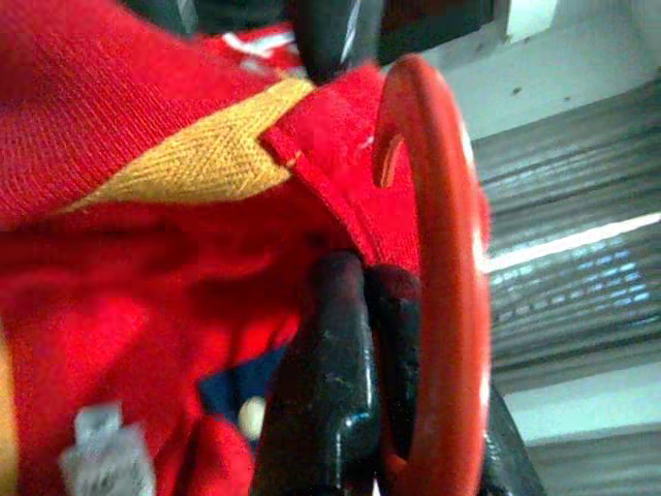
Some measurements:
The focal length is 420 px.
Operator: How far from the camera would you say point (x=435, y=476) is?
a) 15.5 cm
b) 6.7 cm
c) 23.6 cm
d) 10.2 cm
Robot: b
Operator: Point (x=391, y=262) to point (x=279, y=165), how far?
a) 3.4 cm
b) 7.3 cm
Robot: a
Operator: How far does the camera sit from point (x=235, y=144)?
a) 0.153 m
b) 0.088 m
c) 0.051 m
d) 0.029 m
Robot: b
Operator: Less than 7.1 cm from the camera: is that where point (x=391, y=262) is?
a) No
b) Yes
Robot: a
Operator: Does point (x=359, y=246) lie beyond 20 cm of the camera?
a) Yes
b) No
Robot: b
